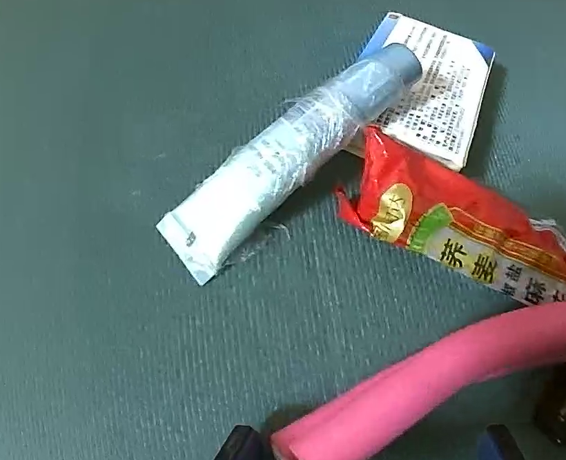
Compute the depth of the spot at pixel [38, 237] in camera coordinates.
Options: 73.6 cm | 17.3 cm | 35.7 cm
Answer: 17.3 cm
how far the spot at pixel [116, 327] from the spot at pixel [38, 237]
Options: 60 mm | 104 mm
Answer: 60 mm
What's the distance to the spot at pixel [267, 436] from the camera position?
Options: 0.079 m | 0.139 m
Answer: 0.139 m
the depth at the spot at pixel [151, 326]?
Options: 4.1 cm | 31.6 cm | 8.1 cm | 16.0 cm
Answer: 16.0 cm
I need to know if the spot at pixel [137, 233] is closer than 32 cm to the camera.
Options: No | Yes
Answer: Yes
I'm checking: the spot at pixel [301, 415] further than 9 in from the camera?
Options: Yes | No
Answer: No
